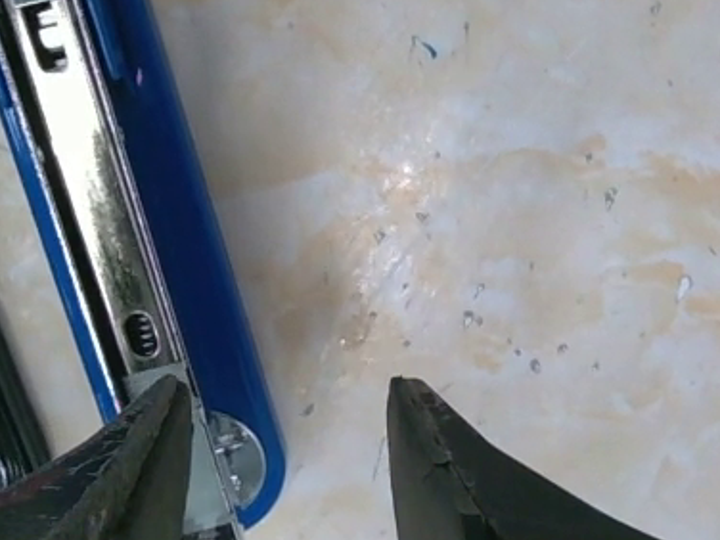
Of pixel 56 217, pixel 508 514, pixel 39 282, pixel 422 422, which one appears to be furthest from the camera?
pixel 39 282

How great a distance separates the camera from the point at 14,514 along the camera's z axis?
0.268ft

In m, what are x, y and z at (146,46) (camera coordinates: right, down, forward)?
(-0.041, -0.042, 0.156)

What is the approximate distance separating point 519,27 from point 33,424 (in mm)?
136

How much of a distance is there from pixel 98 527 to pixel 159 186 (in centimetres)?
8.9

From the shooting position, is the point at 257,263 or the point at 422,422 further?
the point at 257,263

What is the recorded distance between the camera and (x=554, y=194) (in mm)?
187

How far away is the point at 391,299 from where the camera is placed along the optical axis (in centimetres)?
18.7

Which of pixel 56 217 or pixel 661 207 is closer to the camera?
pixel 56 217

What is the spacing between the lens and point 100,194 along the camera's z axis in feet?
0.462

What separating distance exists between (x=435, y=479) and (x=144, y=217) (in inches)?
2.95

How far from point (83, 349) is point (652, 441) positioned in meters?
0.140

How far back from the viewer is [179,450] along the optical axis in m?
0.128

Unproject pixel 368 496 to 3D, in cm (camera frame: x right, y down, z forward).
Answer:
(0.2, 5.5, 20.2)

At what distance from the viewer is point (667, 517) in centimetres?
21.8

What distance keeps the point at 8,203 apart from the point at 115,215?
40 millimetres

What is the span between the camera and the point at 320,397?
192 mm

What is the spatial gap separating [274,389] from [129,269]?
56 millimetres

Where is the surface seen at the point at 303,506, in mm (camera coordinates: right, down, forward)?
(-14, 57, 200)

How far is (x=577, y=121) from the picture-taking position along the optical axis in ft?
0.600

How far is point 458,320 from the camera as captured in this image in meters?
0.192

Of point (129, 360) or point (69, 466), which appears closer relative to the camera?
point (69, 466)

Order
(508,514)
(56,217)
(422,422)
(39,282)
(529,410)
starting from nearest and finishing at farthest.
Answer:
(508,514) → (422,422) → (56,217) → (39,282) → (529,410)
